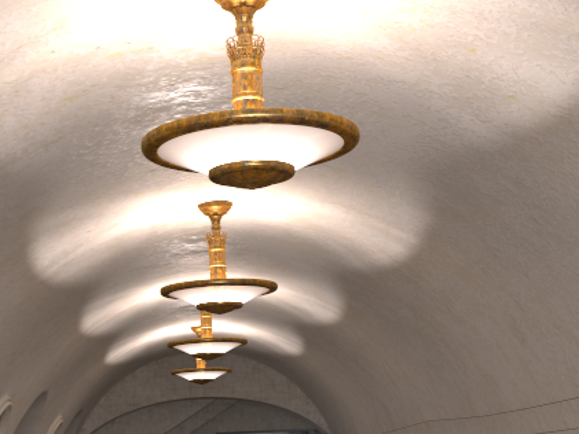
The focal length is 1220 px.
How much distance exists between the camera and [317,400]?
23.7 metres

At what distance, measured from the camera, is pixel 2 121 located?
21.4 ft

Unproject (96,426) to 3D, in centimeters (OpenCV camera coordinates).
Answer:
(-387, 421, 2411)

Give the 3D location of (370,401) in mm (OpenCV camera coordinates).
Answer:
(1225, 2789, 18327)

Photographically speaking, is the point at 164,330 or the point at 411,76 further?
the point at 164,330

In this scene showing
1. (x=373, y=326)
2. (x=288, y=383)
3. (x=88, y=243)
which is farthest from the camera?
(x=288, y=383)

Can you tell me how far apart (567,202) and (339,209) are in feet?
10.2

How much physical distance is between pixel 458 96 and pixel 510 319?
353 cm

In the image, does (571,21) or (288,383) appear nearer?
(571,21)

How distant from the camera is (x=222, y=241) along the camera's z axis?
1054 centimetres

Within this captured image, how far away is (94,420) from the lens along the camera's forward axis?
2414 cm

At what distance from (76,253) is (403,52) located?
196 inches

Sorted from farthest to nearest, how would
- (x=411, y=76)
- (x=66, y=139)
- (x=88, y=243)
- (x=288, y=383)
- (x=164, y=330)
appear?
1. (x=288, y=383)
2. (x=164, y=330)
3. (x=88, y=243)
4. (x=66, y=139)
5. (x=411, y=76)

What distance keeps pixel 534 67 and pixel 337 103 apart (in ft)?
5.54

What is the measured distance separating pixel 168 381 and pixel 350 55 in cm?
1839

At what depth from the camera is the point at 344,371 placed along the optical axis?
1858 centimetres

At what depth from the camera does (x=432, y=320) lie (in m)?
12.1

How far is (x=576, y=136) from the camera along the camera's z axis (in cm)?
661

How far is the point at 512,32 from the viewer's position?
19.4 ft

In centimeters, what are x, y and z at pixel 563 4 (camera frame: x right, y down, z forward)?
(117, -91, 545)

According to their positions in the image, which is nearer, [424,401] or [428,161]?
[428,161]

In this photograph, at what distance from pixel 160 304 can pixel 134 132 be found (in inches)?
341

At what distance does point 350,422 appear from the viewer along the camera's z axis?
70.2 feet
